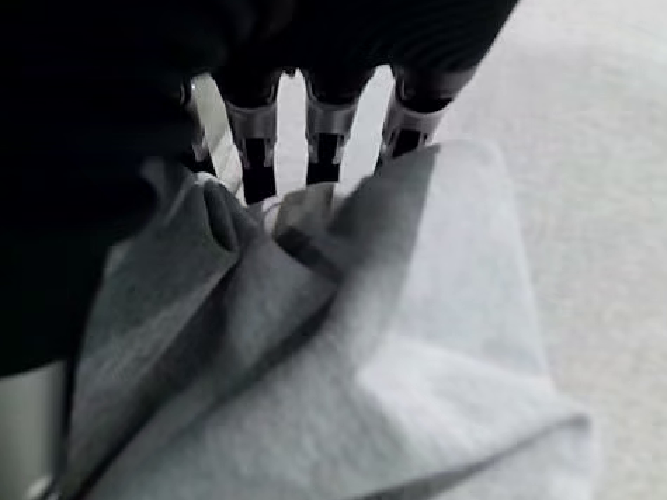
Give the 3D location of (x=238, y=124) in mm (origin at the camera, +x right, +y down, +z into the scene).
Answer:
(-29, -37, 133)

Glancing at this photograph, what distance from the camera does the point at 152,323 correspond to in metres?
0.11

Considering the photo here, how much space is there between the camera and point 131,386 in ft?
0.33

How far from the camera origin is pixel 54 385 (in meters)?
0.06

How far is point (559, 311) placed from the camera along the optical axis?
166mm

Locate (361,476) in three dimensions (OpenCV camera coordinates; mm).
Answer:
(6, 48, 91)

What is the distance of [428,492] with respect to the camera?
0.10 meters

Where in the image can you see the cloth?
[306, 353]

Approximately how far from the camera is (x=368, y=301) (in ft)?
0.36

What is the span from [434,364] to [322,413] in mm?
35

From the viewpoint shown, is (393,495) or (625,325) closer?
(393,495)

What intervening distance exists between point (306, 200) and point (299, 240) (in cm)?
1.6

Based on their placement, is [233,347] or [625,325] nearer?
[233,347]

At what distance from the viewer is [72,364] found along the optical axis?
2.48 inches

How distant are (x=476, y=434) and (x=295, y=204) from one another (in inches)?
3.23

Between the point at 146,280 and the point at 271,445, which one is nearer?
the point at 271,445

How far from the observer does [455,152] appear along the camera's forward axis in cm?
15.4

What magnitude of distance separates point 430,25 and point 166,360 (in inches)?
3.58
